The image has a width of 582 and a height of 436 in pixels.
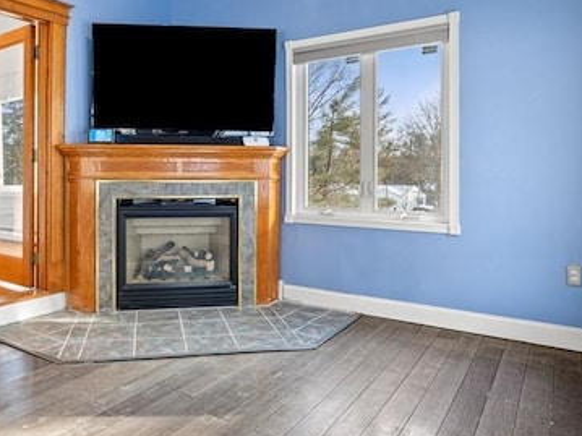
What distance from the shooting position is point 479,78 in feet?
11.0

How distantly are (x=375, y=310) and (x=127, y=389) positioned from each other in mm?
1902

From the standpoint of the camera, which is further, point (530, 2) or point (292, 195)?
point (292, 195)

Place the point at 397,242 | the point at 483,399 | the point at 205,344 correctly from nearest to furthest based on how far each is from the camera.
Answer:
the point at 483,399, the point at 205,344, the point at 397,242

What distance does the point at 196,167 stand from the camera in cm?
362

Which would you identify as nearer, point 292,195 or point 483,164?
point 483,164

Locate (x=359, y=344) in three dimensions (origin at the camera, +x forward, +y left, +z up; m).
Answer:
(3.14, -0.37, -0.71)

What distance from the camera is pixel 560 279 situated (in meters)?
3.27

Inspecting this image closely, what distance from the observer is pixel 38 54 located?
3314mm

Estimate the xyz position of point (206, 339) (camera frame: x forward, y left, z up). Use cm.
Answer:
(305, 49, -69)

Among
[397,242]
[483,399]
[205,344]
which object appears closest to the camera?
[483,399]

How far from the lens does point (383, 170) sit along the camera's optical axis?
3.77 meters

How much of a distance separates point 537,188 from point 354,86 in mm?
1366

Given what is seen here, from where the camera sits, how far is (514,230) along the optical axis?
336 cm

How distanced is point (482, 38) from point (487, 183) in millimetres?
904

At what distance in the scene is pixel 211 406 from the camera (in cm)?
226

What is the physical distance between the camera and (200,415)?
217 cm

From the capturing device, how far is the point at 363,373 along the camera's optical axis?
2.71 meters

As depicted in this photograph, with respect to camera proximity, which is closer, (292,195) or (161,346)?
(161,346)

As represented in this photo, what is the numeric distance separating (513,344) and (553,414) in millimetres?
915

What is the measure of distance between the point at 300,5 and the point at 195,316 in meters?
2.37

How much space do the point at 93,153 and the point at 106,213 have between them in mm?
417

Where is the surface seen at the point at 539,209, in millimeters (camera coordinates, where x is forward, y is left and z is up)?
(3296, -1443, 59)
